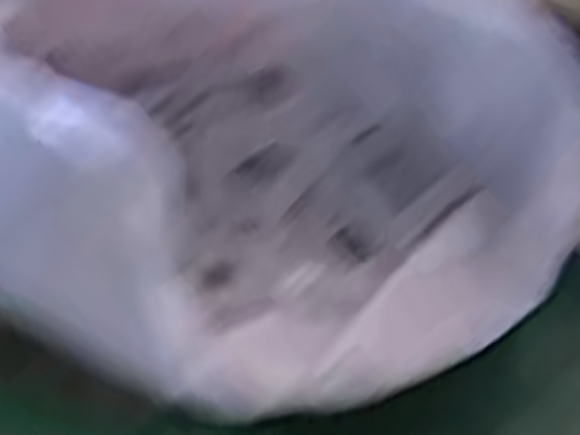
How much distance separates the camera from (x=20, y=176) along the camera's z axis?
0.651m

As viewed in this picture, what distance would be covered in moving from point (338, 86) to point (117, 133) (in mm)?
202

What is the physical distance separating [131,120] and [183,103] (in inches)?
6.89

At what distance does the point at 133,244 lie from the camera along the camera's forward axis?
67.1 centimetres

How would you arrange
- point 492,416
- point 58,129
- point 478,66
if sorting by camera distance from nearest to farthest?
point 58,129 < point 478,66 < point 492,416

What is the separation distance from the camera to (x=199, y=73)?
84.7 centimetres

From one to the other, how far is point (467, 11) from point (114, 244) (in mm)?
251

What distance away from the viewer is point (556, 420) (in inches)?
38.66

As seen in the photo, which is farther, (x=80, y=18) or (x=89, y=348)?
(x=80, y=18)

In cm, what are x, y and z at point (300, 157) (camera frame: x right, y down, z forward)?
(0.6, -3.7, 85.3)

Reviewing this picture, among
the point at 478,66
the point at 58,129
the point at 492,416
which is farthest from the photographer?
the point at 492,416

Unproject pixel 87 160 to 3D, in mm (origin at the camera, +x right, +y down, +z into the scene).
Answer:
(-97, -27, 656)

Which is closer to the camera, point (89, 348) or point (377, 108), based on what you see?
point (89, 348)

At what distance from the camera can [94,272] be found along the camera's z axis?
2.187 ft

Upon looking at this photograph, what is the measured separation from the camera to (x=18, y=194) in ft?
2.148

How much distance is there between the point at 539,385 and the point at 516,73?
10.90 inches

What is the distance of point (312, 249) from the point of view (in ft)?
2.704

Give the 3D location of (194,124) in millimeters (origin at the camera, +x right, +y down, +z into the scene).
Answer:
(-60, -59, 860)

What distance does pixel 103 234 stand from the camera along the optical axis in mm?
664

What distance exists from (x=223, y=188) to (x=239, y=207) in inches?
0.62

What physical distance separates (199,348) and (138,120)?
4.71 inches

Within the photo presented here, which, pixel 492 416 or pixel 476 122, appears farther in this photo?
pixel 492 416

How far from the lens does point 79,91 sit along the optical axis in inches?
26.05
